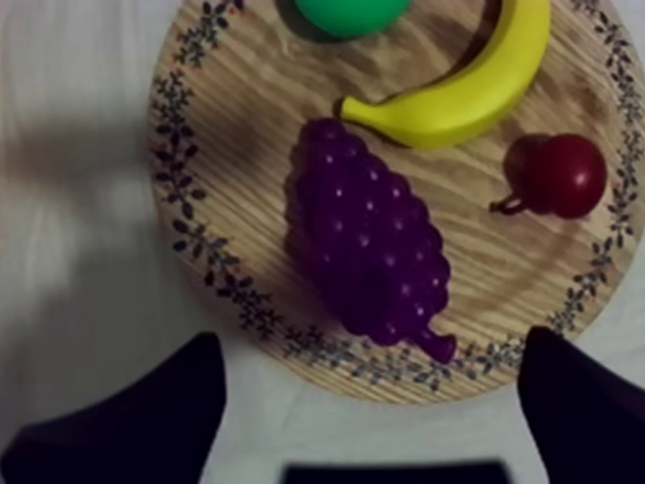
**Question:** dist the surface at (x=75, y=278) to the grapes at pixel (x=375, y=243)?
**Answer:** about 18 cm

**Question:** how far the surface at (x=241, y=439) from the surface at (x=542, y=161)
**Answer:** about 24 cm

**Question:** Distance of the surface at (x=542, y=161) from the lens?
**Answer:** about 26 cm

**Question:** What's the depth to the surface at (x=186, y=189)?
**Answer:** about 26 cm

